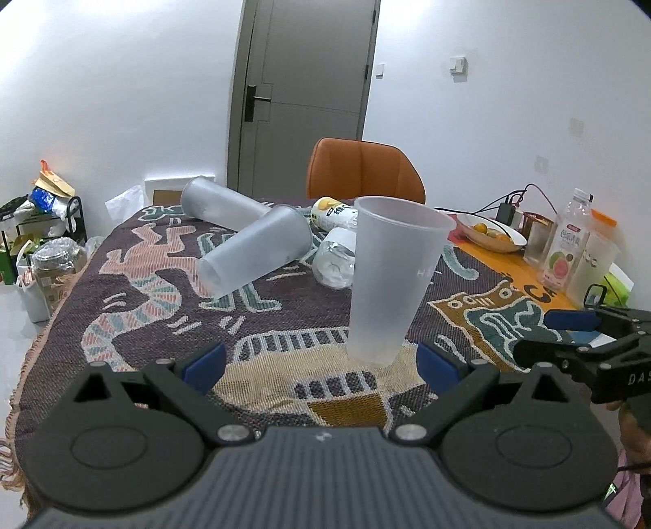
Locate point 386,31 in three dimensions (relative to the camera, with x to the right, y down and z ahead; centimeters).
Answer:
(41.1, -157.5, 148.7)

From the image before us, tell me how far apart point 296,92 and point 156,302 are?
1.782 meters

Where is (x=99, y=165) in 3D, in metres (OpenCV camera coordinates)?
(-1.394, -0.669, 1.419)

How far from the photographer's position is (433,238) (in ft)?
0.735

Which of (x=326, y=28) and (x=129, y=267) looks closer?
(x=129, y=267)

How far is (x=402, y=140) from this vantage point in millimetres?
1568

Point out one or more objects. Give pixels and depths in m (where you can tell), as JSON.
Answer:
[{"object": "orange chair", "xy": [362, 171], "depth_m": 1.080}, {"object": "patterned tablecloth", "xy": [134, 301], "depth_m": 0.326}, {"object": "juice bottle", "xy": [565, 244], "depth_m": 0.485}, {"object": "clear plastic cup", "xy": [390, 280]}]

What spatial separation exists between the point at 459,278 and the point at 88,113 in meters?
2.057

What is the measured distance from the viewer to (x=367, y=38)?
1604 mm

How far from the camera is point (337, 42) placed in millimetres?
1571

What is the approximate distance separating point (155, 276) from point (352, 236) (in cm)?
28.3

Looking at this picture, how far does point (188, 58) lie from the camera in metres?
1.325

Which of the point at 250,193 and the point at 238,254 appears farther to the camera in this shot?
the point at 250,193

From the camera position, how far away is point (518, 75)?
79.9 cm

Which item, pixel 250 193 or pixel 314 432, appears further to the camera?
pixel 250 193

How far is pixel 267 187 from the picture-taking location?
1.919 metres

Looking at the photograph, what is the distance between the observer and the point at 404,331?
283 mm

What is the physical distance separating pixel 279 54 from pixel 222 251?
1.758m
